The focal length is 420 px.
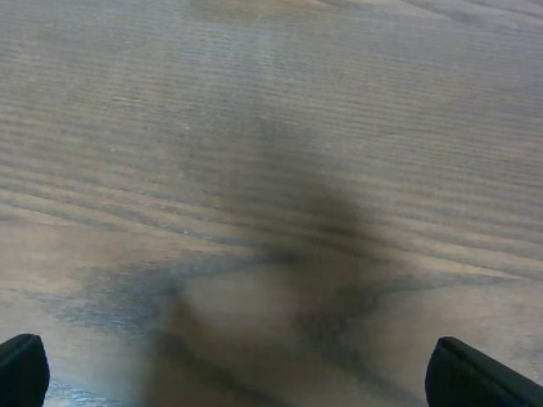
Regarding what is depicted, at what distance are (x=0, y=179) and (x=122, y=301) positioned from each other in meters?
0.093

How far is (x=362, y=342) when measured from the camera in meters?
0.191

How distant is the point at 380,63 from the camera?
0.268 metres

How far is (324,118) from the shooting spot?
9.60 inches

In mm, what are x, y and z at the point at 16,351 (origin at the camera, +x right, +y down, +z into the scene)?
(-52, 30, 80)

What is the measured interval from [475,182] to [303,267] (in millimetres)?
110

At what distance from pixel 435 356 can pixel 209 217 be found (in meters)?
0.134

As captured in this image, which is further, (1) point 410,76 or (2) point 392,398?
(1) point 410,76

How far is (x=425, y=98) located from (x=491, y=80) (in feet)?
0.159

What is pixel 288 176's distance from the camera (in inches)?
8.82

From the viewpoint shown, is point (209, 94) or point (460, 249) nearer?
point (460, 249)

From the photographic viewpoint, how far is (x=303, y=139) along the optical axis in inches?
9.28

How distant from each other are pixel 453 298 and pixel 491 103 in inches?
5.08

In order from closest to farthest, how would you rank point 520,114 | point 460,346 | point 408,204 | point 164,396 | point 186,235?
point 460,346
point 164,396
point 186,235
point 408,204
point 520,114

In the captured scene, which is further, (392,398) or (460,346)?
(392,398)

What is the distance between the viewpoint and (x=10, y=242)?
189 mm

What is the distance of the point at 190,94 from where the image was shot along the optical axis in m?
0.240

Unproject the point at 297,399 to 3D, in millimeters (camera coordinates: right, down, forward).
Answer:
(11, 83, 177)

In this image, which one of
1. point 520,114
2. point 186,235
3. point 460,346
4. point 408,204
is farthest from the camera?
point 520,114

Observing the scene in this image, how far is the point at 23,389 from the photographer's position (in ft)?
0.270

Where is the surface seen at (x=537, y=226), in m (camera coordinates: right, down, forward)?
(0.138, 0.012, 0.229)

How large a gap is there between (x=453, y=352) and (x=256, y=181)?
0.480 feet

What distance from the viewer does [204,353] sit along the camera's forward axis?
0.590ft
